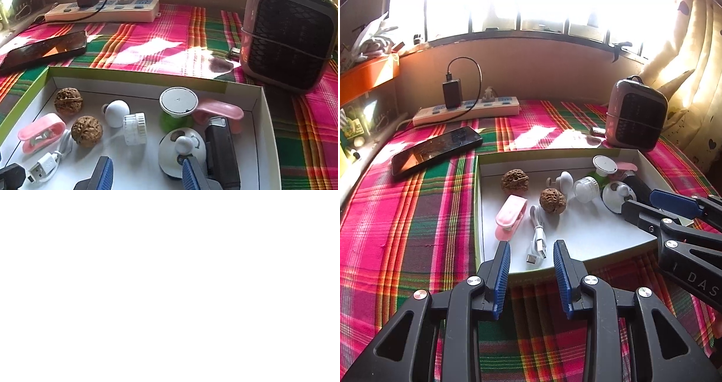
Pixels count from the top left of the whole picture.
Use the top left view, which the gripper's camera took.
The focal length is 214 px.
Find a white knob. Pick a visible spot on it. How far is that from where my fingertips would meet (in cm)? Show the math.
Where the fingertips would meet: pixel (147, 167), depth ~ 12.9 cm
White knob: pixel (117, 112), depth ~ 19.2 cm
Ahead = object depth - fingertip depth = 19.2 - 12.9 = 6.3 cm
Right of the fingertips ~ -2.7 cm
Down from the fingertips ~ -3.3 cm
Straight-line distance = sqrt(ahead**2 + right**2 + down**2) = sqrt(6.3**2 + (-2.7)**2 + (-3.3)**2) = 7.6 cm
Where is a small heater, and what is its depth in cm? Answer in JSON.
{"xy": [288, 32], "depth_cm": 18.4}
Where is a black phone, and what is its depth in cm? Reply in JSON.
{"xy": [45, 51], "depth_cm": 31.1}
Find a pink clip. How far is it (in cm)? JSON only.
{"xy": [42, 136], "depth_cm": 18.3}
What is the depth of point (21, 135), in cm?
17.2
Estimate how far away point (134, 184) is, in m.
0.17
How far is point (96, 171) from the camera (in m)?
0.10
